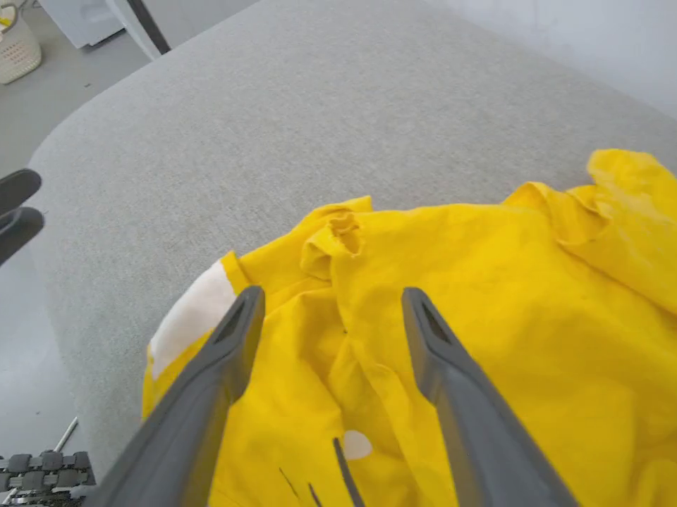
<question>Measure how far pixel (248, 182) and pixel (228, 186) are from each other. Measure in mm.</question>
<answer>17 millimetres</answer>
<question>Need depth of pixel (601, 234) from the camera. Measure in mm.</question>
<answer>159 millimetres</answer>
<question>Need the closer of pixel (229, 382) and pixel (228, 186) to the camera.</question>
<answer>pixel (229, 382)</answer>
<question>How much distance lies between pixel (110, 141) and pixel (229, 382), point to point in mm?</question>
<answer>370 millimetres</answer>
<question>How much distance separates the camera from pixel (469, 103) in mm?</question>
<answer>285 millimetres</answer>
